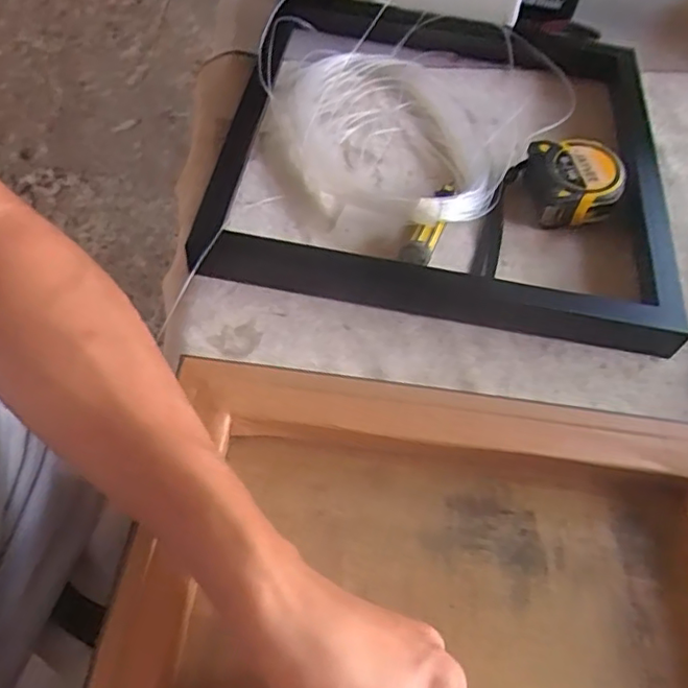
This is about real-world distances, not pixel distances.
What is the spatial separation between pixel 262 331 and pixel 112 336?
144mm

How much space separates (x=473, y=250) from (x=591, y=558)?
0.781ft

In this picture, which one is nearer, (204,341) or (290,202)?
(204,341)

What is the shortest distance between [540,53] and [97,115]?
4.971 feet

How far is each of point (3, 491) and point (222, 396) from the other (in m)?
0.127

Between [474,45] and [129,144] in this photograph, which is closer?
[474,45]

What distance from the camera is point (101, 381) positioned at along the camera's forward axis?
0.270 m

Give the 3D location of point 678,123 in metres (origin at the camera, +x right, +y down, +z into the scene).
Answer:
(0.299, -0.197, 0.568)

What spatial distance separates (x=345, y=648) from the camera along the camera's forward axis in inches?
9.27

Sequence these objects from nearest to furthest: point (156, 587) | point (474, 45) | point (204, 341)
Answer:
1. point (156, 587)
2. point (204, 341)
3. point (474, 45)

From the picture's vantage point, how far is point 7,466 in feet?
1.136

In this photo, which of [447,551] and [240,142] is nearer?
[447,551]

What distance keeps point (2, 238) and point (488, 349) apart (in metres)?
0.291

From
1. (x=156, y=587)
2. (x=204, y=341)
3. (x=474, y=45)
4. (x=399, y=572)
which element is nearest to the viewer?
(x=156, y=587)

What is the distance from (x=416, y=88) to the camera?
568 mm

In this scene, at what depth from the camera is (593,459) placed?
0.356 metres

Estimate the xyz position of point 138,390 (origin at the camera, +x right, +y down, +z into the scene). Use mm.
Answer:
(-89, 20, 274)

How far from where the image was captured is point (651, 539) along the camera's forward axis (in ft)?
1.125

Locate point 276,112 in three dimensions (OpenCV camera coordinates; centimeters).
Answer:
(-5.6, -19.1, 52.1)

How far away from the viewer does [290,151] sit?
19.90 inches

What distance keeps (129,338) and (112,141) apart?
5.292ft

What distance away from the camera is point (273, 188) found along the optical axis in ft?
1.604

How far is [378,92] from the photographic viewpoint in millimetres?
564
